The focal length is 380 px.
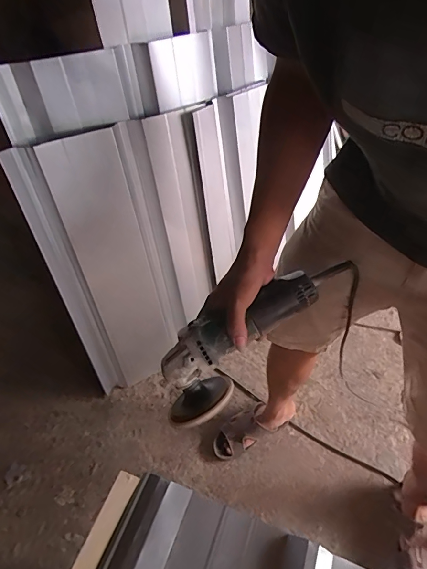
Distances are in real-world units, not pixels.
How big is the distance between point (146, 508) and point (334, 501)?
0.67 metres

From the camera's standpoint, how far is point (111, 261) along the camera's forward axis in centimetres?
119.3

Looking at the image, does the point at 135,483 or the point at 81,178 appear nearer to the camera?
the point at 135,483

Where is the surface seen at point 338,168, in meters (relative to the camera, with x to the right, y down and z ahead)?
(0.189, -0.174, 0.569)

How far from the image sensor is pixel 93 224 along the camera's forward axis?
1.04m

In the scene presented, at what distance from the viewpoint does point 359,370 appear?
1377mm

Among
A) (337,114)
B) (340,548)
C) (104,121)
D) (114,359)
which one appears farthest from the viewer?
(114,359)

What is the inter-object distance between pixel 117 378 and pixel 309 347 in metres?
0.83

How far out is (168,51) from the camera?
2.873 ft

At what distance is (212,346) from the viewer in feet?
1.69

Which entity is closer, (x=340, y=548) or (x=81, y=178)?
(x=81, y=178)

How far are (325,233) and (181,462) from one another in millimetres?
869

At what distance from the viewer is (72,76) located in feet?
2.69

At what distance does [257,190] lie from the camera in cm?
51.9

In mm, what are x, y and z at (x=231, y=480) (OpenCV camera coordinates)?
(52, 574, 1104)

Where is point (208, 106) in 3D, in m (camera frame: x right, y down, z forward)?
(-0.011, -0.445, 0.942)

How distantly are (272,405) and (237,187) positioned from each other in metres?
0.65

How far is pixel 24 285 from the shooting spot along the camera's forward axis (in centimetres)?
140.3

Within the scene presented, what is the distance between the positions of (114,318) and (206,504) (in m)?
0.77

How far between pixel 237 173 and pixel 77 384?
1254mm

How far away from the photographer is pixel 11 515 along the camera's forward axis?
1076 millimetres

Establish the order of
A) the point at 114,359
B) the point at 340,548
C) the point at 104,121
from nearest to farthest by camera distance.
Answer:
the point at 104,121 → the point at 340,548 → the point at 114,359
